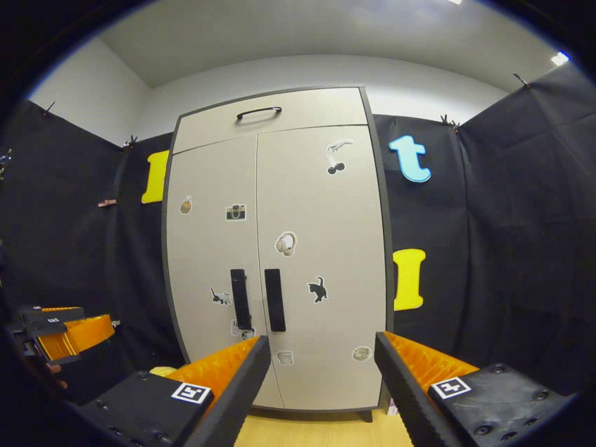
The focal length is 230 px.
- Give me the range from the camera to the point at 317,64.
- About 115.4 centimeters.
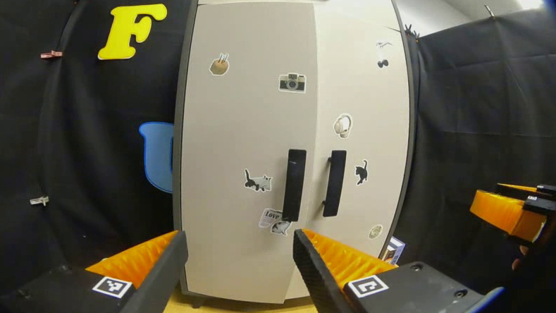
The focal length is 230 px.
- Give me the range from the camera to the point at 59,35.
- About 48.8 centimeters.
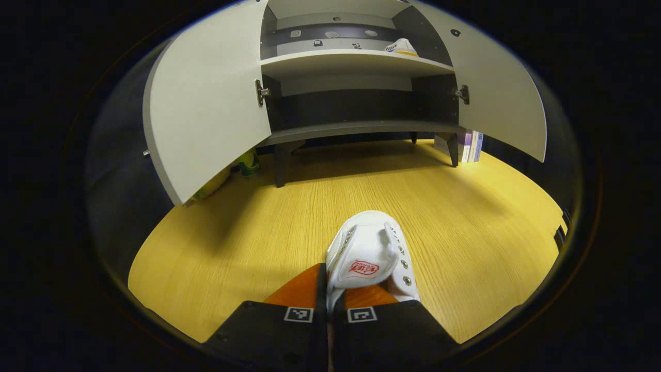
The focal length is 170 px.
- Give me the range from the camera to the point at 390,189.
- About 31.9 centimeters.
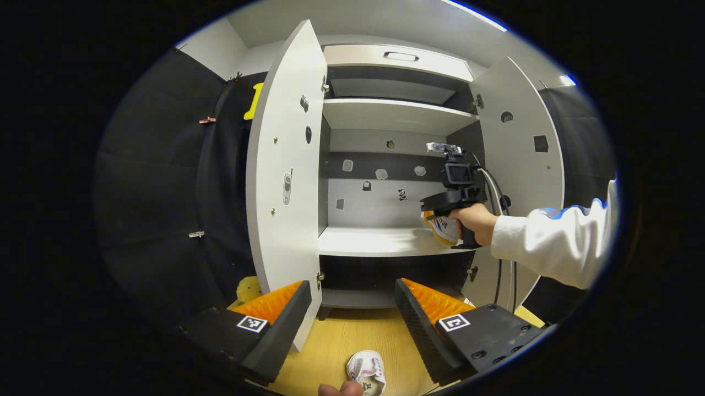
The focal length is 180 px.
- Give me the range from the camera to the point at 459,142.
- About 53.2 centimeters.
